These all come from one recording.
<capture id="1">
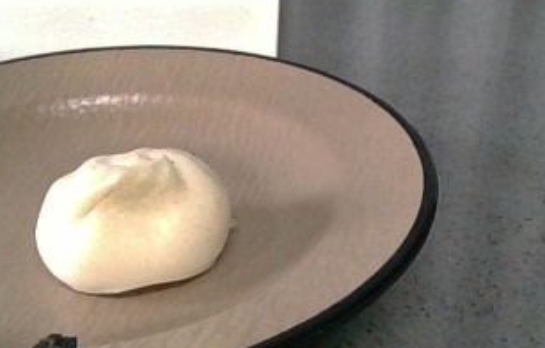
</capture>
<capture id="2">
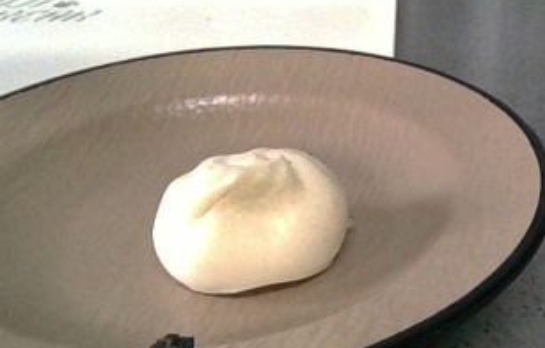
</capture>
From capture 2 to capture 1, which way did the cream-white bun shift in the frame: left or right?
left
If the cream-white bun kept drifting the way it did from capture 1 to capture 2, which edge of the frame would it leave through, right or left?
right
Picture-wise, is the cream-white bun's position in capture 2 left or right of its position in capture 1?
right
